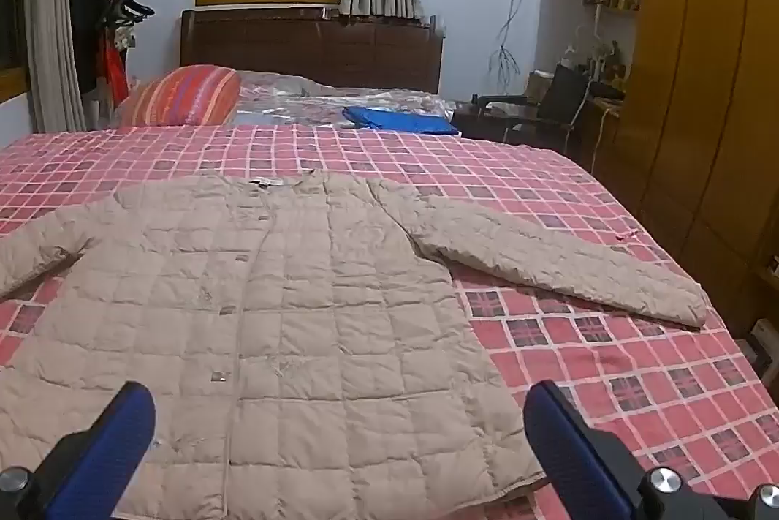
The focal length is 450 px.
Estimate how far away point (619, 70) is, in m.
2.562
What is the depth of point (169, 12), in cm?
273.4
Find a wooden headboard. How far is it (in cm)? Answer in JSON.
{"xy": [335, 51], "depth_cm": 285.9}
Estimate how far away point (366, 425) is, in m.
0.348
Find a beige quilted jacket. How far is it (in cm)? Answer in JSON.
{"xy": [294, 329], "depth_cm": 43.8}
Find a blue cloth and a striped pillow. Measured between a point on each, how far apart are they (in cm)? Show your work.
Blue cloth: pixel (367, 118), depth ≈ 200.5 cm
Striped pillow: pixel (200, 94), depth ≈ 172.8 cm
Difference in the image plane ≈ 71.0 cm
Depth difference = 200.5 - 172.8 = 27.7 cm
Straight-line distance = √(difference in the image plane² + depth difference²) = √(71.0² + 27.7²) = 76.2 cm
